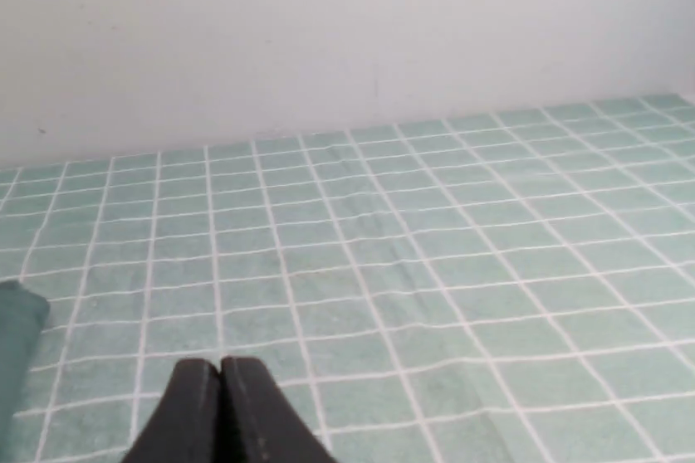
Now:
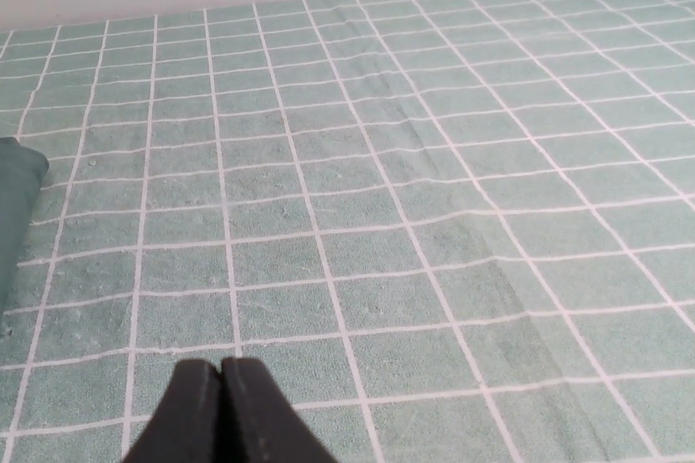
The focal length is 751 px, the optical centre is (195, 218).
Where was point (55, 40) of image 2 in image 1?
[62, 177]
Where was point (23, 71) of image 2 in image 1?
[30, 209]
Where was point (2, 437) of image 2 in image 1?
out of view
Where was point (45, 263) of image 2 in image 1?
[41, 413]
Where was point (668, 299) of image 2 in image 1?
[658, 454]
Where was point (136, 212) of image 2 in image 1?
[134, 356]
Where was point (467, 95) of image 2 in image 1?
[456, 237]
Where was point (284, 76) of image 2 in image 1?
[281, 215]
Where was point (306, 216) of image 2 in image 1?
[302, 363]
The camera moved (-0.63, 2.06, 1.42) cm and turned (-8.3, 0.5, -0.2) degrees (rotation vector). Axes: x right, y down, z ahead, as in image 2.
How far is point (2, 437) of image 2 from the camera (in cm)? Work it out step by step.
In image 1: out of view, so can't triangulate
Depth ≈ 31.4 cm
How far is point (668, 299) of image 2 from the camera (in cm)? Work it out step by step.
In image 1: (658, 454)
Lens distortion: small
With the camera's turn undone = (658, 454) rotated by (8.3, -0.5, 0.2) degrees = (633, 340)
Shift in y = 340 − 299 = 41 px
Pixels from centre = 340 − 218 = 122 px
Depth = (focal length × move down − pixels from centre × move ahead) / shift = (751 × 2.06 − 122 × 1.42) / 41 = (1547.06 − 173.24) / 41 = 1373.82 / 41 = 33.5 cm
